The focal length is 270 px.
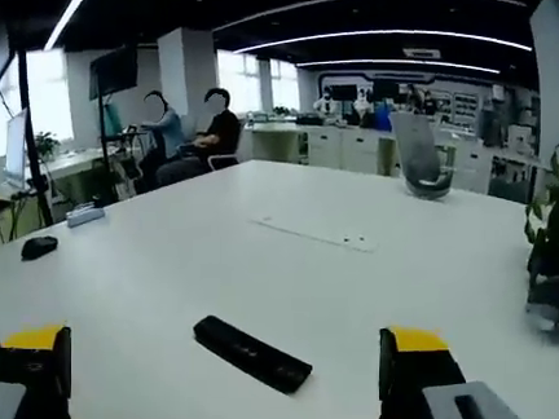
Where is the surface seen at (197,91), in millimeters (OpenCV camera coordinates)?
(-1283, -1960, 4031)

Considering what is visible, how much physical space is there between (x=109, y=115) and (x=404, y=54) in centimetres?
549.4

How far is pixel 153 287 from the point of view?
0.396 meters

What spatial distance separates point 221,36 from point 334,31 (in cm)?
212.4

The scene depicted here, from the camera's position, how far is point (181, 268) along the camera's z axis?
0.454 m

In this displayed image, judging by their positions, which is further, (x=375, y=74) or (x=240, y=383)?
(x=375, y=74)

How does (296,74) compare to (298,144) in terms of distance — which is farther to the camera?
(296,74)

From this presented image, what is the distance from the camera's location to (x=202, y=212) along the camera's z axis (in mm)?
703

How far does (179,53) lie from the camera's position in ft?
12.068

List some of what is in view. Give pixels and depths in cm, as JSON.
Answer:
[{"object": "small box", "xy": [86, 215], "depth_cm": 62.3}]

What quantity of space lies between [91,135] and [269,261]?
186.80 inches

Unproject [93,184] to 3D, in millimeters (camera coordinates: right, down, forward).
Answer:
(-1652, -232, 2034)

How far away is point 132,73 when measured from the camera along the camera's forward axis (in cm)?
153.7

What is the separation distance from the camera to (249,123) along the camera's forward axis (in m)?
3.742

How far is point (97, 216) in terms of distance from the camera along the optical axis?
2.138 feet

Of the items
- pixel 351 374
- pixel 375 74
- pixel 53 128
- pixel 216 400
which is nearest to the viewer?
pixel 216 400

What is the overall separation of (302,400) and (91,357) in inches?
10.07

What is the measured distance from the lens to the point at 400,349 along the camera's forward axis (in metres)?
0.090
